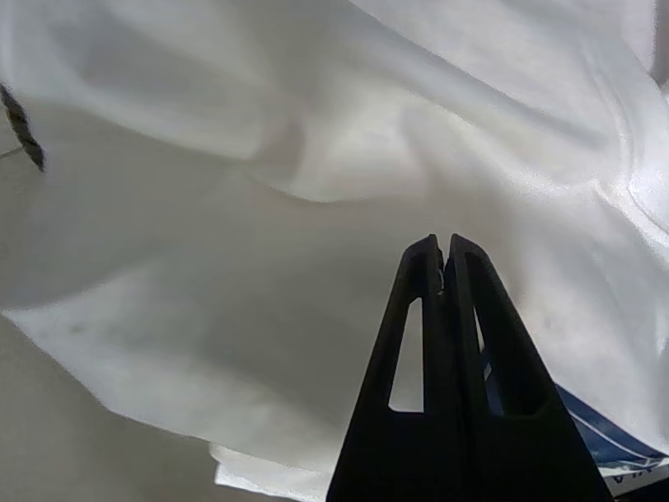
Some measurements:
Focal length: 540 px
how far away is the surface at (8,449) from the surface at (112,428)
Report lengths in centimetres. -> About 12cm.
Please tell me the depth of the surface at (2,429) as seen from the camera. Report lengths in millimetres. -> It's 666mm away.
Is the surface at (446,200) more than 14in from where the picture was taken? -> No
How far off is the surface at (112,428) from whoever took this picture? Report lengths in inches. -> It's 26in away.
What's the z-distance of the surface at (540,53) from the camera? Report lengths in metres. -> Close to 0.15m.
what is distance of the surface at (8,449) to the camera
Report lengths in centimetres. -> The camera is 68cm from the surface at (8,449).
